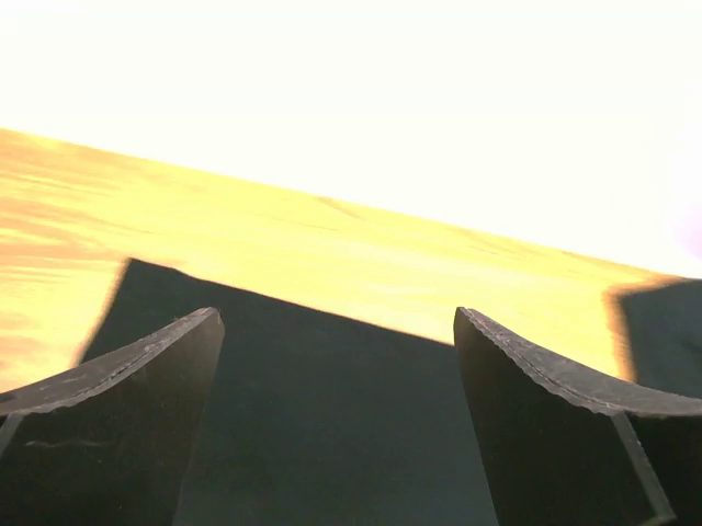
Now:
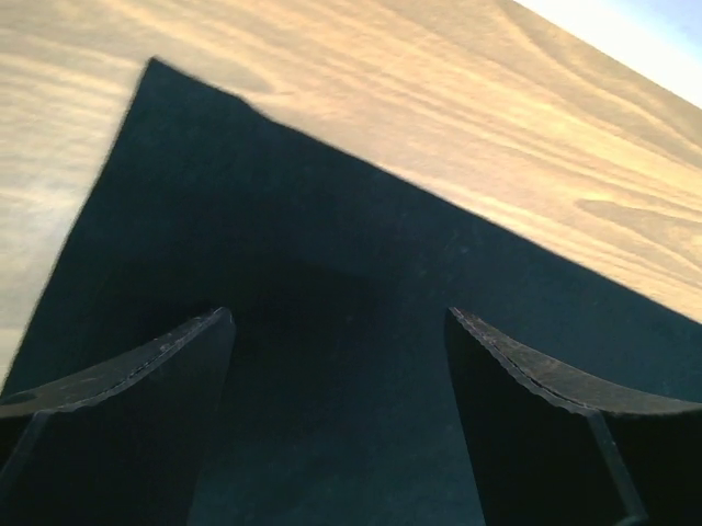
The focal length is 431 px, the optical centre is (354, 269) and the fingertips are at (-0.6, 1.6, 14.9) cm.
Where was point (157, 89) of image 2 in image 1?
[134, 273]
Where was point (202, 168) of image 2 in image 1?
[158, 308]
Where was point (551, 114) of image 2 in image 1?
[375, 250]
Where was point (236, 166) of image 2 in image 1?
[176, 304]
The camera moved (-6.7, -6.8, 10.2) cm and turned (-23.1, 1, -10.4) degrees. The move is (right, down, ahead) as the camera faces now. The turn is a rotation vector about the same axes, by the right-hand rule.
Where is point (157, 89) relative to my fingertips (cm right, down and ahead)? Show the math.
Match in image 1: (134, 273)
Lens distortion: too large to triangulate
Depth by eye ≈ 13.8 cm
Right of the camera = (x - centre x) × depth / focal length = (157 - 354) × 13.8 / 431 = -6.3 cm
Down from the camera = (y - centre y) × depth / focal length = (89 - 269) × 13.8 / 431 = -5.8 cm
Offset = (right, down, depth) - fingertips = (-6.3, -5.8, 13.8) - (-0.6, 1.6, 14.9) = (-5.7, -7.4, -1.1) cm
Between the fingers? no
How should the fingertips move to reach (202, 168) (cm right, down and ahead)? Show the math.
Match in image 1: (158, 308)
Lens distortion: small
With the camera's turn undone = (158, 308) rotated by (23.1, -1, 10.4) degrees = (148, 89)
Disparity in y = 89 - 168 = -79 px
Pixels from centre = 89 - 269 = -180 px
Depth = (focal length × move down - pixels from centre × move ahead) / disparity = (431 × (-6.8) - (-180) × 10.2) / (-79) = (-2930.8 - (-1836)) / (-79) = -1094.8 / (-79) = 13.9 cm
Right of the camera = (x - centre x) × depth / focal length = (202 - 354) × 13.9 / 431 = -4.9 cm
Down from the camera = (y - centre y) × depth / focal length = (168 - 269) × 13.9 / 431 = -3.3 cm
Offset = (right, down, depth) - fingertips = (-4.9, -3.3, 13.9) - (-0.6, 1.6, 14.9) = (-4.3, -4.9, -1.0) cm
Between the fingers? no
